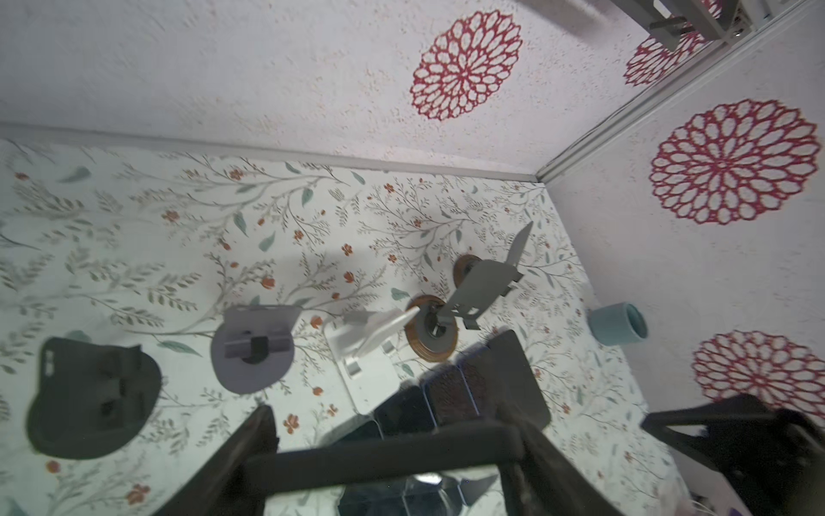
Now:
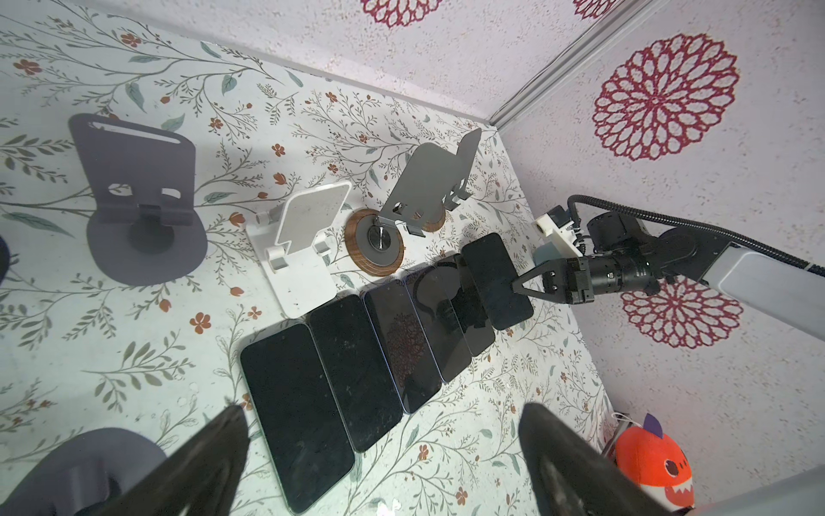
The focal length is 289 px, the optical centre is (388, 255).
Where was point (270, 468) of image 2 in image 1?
out of view
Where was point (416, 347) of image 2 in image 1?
hidden
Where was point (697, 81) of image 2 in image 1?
[770, 147]
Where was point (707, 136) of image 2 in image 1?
[786, 205]
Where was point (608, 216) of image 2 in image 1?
moved
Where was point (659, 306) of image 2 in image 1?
[740, 383]
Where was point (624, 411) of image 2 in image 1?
[703, 494]
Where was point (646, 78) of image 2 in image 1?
[709, 141]
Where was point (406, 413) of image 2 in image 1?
[466, 505]
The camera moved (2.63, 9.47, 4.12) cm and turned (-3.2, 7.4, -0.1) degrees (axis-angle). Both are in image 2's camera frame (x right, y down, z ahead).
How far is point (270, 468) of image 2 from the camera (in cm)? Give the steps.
In image 1: out of view, so can't triangulate
Estimated depth ~ 25.8 cm
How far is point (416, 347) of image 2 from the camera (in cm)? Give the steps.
In image 1: hidden, so can't triangulate
Estimated depth ~ 37.5 cm
